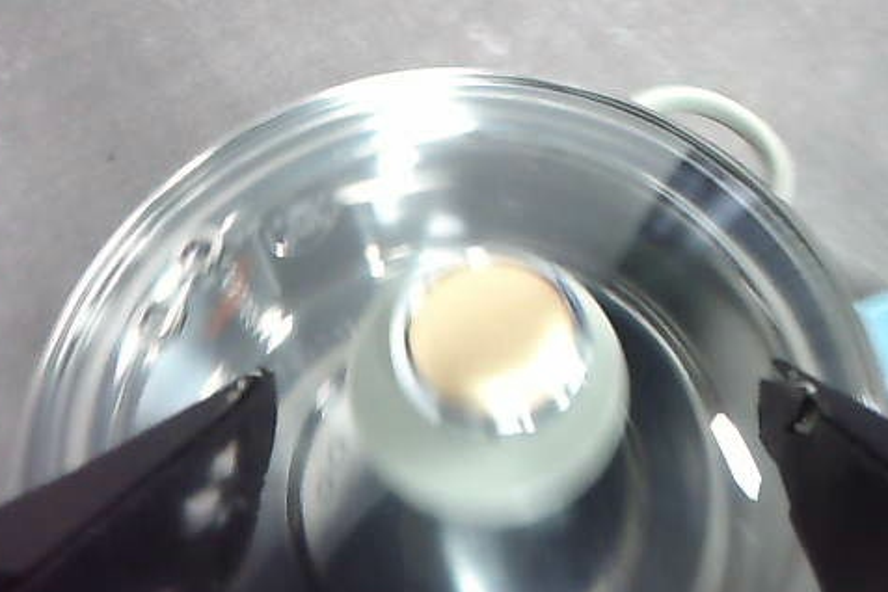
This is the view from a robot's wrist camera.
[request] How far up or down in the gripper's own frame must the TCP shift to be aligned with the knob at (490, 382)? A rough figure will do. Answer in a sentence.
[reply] The up/down offset of the knob at (490, 382) from the tool axis, in the tool frame, is 3 cm down.
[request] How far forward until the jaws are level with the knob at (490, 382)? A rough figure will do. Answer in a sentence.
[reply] In the gripper's forward direction, the gap from the tips to the knob at (490, 382) measures 5 cm.
